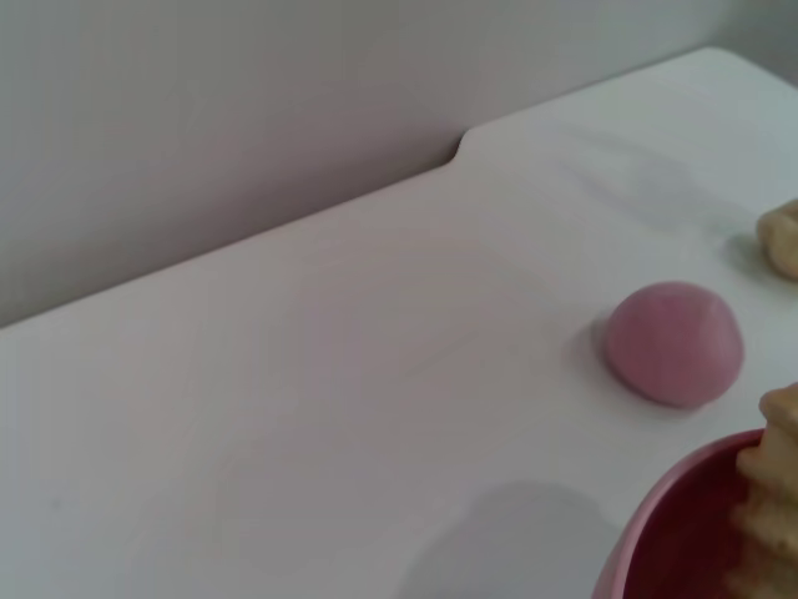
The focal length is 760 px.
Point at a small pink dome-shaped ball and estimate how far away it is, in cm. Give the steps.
Location: (675, 340)
Opposite edges: (629, 297), (724, 391)
Apparent size = sqrt((724 - 629)^2 + (391 - 297)^2) = 134 px
True size ≈ 6.1 cm
Distance from the camera = focal length * true size / apparent size = 760 * 6.1 / 134 = 34.6 cm
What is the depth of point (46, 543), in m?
0.259
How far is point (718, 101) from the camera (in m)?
0.651
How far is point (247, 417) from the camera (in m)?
0.313
